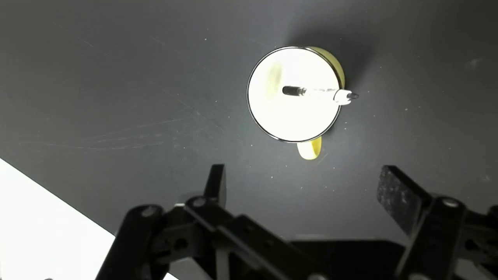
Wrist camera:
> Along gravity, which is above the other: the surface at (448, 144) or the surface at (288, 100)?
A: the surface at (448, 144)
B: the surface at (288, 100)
B
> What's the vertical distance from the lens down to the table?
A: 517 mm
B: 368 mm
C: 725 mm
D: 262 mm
B
